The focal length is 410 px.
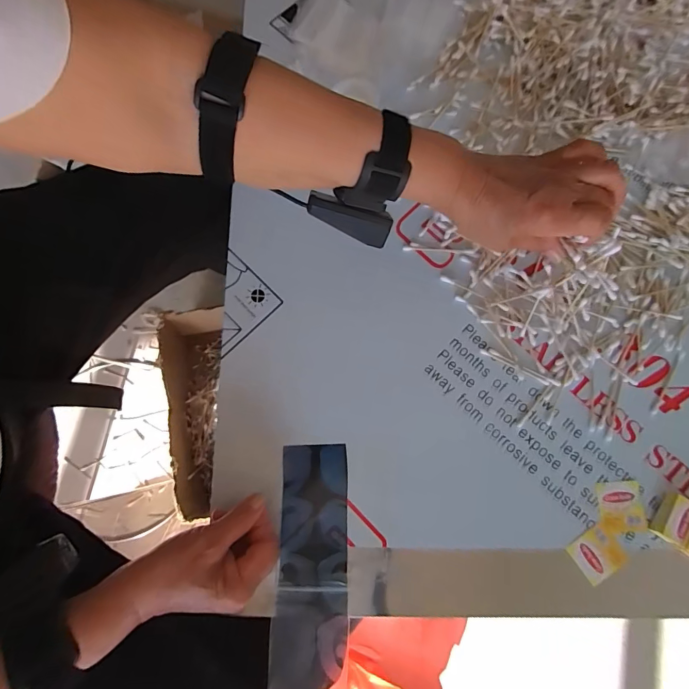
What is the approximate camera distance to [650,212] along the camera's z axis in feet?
1.399

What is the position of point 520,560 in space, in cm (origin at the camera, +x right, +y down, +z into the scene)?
(15.8, 19.4, 36.6)

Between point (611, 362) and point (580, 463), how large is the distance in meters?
0.103

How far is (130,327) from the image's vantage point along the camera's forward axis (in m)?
0.861

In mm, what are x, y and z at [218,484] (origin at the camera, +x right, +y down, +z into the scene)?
(-112, 125, 366)

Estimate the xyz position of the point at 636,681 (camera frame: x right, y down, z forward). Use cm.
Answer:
(53.6, 61.8, 75.1)

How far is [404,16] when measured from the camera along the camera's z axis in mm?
462

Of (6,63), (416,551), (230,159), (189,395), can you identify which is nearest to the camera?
(6,63)

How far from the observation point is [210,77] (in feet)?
0.745

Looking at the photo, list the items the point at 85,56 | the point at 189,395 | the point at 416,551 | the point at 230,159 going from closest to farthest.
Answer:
1. the point at 85,56
2. the point at 230,159
3. the point at 416,551
4. the point at 189,395

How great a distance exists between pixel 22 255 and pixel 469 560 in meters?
0.513

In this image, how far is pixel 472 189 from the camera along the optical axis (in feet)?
1.001

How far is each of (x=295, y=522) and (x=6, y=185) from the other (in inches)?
16.21

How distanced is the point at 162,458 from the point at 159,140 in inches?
28.50

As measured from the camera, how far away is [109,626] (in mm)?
276

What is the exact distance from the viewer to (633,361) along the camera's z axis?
40.0 cm

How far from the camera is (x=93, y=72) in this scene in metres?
0.202

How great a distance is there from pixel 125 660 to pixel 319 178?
0.414 m

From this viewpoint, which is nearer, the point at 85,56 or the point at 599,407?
the point at 85,56

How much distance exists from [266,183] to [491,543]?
0.357 metres

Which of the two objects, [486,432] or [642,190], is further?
[642,190]

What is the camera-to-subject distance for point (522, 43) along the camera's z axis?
468 mm

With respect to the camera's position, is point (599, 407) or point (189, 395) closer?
point (599, 407)
